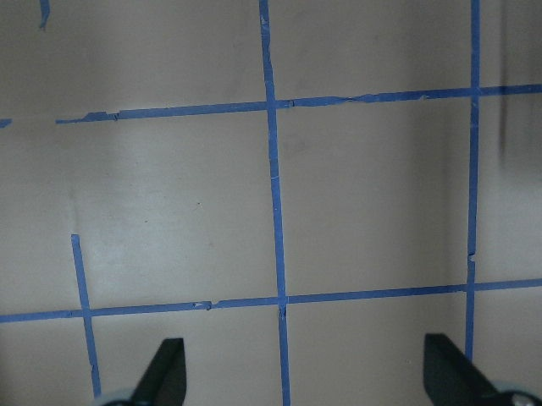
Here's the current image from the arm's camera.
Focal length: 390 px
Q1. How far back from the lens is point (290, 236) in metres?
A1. That's 0.483 metres.

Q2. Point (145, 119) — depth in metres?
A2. Approximately 0.458 metres.

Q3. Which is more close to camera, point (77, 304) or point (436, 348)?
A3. Looks like point (436, 348).

